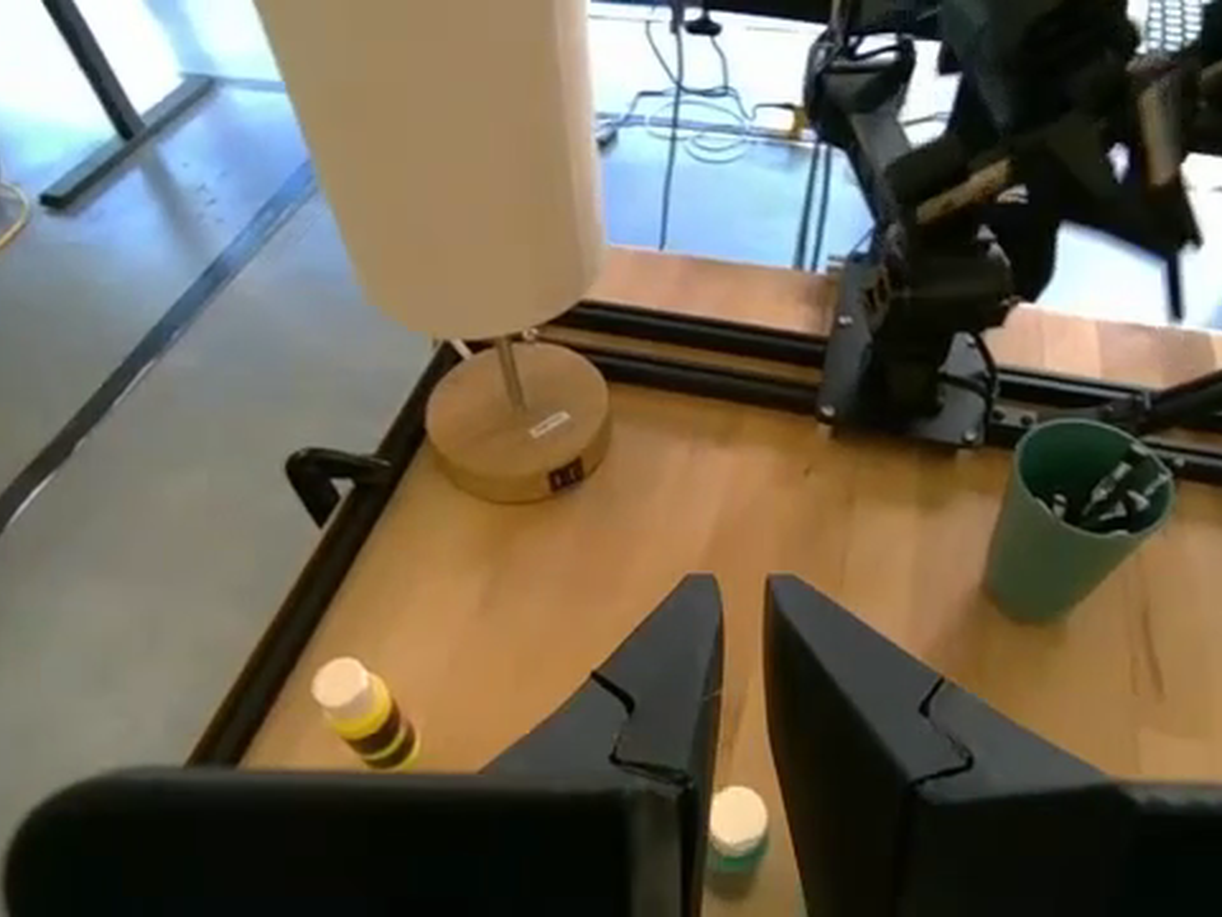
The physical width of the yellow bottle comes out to 32 millimetres.
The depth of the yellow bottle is 432 millimetres.
